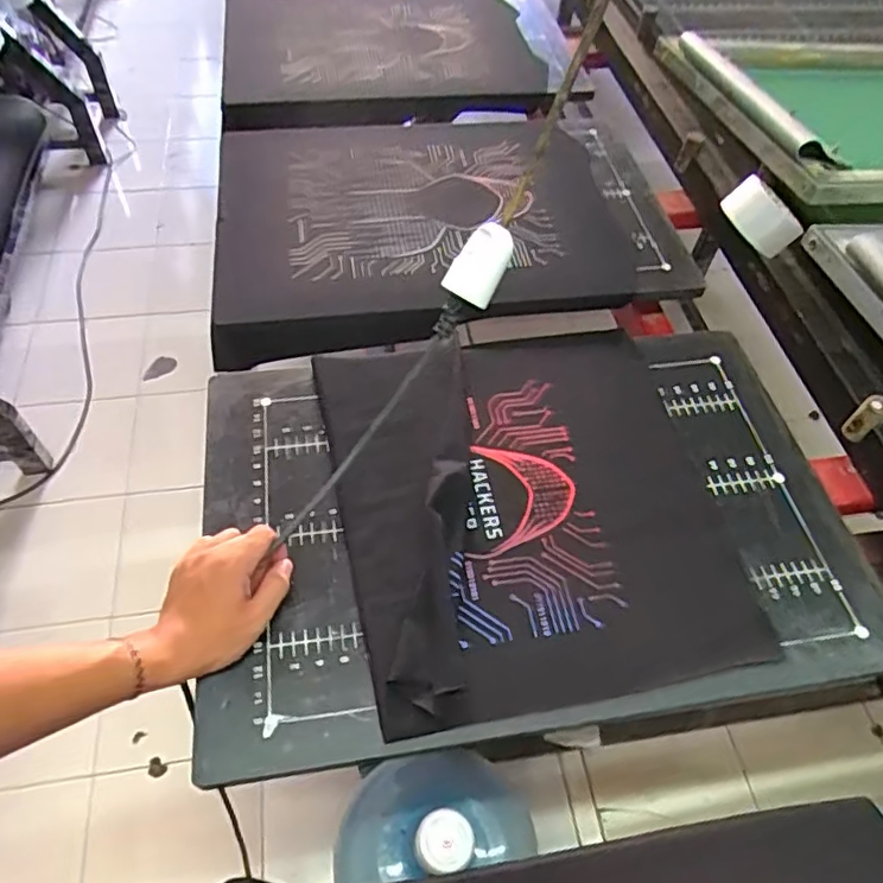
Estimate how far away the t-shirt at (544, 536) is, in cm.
63.1
